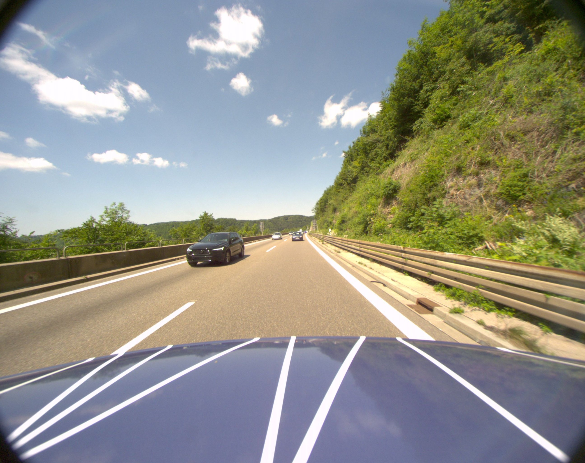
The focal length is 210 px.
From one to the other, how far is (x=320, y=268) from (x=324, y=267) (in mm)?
356

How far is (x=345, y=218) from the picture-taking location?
73.6 feet

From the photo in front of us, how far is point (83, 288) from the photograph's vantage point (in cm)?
680

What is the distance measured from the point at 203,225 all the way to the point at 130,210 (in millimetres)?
9028

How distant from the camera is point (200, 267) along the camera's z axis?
10251 millimetres

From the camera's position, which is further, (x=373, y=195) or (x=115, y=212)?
(x=115, y=212)

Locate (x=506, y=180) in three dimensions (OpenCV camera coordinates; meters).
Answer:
(6.48, -1.63, 6.26)

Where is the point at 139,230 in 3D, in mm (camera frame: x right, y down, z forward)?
(-13750, -278, 18354)

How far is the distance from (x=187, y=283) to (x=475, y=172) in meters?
10.9

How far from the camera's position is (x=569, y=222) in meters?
4.46

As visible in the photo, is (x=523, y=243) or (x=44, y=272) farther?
(x=44, y=272)

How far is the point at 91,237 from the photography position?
52.8ft

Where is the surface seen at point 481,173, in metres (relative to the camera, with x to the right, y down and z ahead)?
(6.56, -2.08, 7.16)

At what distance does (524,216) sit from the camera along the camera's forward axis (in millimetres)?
5425

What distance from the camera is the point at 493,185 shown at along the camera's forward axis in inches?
257

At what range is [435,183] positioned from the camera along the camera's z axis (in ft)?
28.5

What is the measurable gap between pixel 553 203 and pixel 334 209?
42501 millimetres

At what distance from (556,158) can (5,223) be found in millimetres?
21216

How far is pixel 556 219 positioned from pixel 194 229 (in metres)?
36.0

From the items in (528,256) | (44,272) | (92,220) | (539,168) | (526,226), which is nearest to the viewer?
(528,256)

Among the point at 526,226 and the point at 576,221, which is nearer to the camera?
the point at 576,221

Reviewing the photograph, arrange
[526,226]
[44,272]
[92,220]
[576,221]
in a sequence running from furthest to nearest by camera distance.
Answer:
[92,220] > [44,272] > [526,226] > [576,221]

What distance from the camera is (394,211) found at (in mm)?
11713
